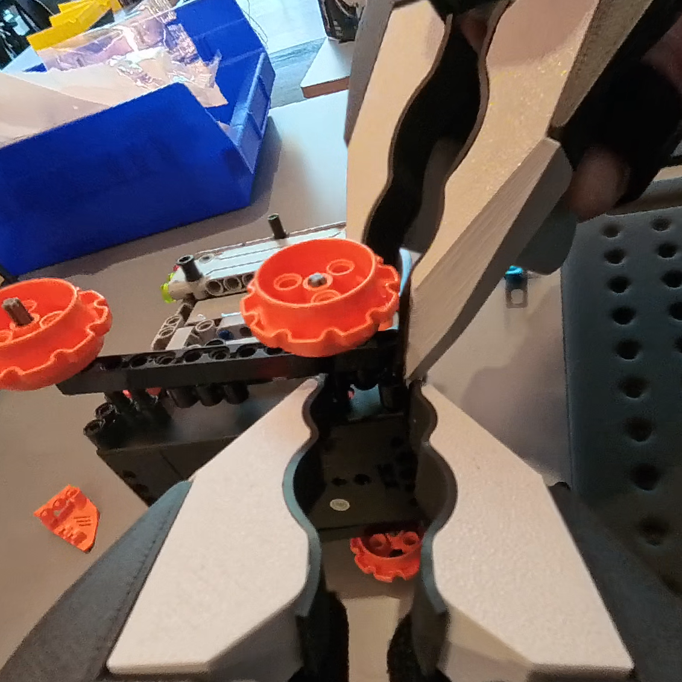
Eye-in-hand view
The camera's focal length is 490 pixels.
### The surface at (643, 426) and the blue bin @ (97, 169): which of them is farther from the lens?
[A] the surface at (643, 426)
[B] the blue bin @ (97, 169)
B

### Please tell me whether the surface at (162, 34) or the surface at (564, 378) is farther from the camera.
[A] the surface at (162, 34)
[B] the surface at (564, 378)
A

### How far is the surface at (564, 378) located from the blue bin @ (97, 169)?
[A] 4.2 centimetres
[B] 39.3 centimetres
[C] 8.9 centimetres
[D] 18.7 centimetres
B

### Where along the depth axis is the surface at (235, 516), counting from the camera?
[A] 2.4 centimetres
[B] 4.5 centimetres
[C] 8.2 centimetres
[D] 1.3 centimetres
C

